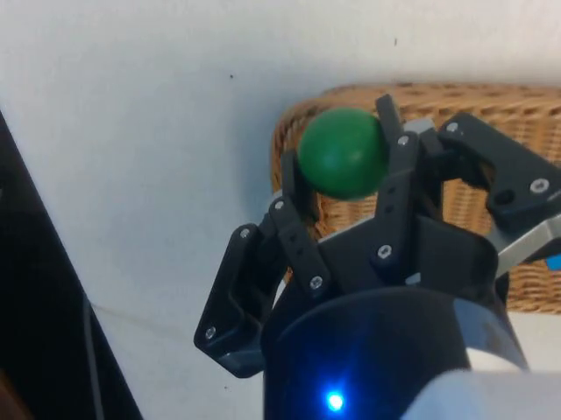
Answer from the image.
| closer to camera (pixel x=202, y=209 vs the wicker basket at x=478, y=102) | the wicker basket at x=478, y=102 |
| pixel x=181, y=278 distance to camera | 20.4 in |
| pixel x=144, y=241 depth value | 19.3 in |
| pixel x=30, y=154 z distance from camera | 17.2 in |
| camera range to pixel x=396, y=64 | 14.2 in |
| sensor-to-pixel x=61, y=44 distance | 14.7 in |
